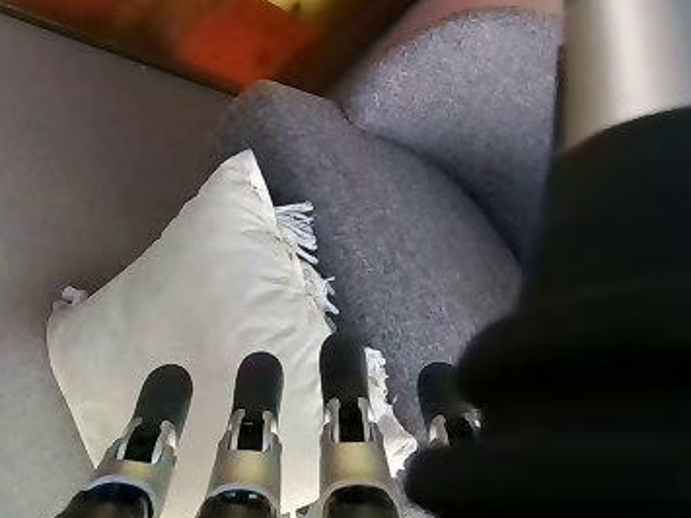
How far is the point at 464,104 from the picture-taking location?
106.2cm

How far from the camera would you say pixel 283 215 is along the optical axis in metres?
0.765

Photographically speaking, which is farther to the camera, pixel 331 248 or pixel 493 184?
pixel 493 184

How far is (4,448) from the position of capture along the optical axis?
70.1 centimetres

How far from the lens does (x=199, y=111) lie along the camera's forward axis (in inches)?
54.46

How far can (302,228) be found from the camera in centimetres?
76.4

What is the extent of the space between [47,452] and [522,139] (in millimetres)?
944

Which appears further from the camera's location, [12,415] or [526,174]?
[526,174]

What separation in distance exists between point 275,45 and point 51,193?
780 mm

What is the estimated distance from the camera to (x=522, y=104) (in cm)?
110.3

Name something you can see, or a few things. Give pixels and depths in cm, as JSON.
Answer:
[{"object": "cushion", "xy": [195, 322], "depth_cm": 64.9}]

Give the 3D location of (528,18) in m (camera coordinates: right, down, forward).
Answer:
(0.310, -0.411, 1.022)

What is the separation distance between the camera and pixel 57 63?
1.125m

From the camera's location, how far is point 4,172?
0.906m

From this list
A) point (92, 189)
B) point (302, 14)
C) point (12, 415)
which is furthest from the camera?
point (302, 14)

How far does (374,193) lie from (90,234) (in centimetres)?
48.1

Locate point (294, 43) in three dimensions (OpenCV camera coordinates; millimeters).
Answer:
(-133, -567, 1533)

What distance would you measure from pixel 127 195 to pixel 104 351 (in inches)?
17.57
